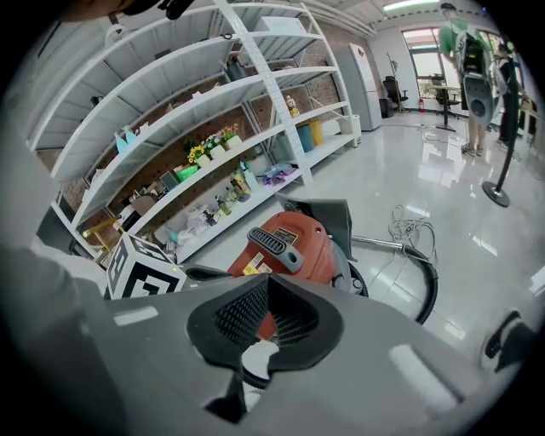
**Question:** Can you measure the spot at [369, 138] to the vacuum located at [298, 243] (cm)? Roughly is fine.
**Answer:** Around 220 cm, point to point.

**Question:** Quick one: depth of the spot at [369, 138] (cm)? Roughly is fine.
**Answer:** That's 146 cm.

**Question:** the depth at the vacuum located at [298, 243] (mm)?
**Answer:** Estimated at 235 mm.

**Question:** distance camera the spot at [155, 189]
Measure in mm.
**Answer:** It's about 779 mm away.

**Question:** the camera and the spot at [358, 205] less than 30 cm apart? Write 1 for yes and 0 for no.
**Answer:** 0

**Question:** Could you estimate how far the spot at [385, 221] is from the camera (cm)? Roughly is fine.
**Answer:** I'd say 59 cm.

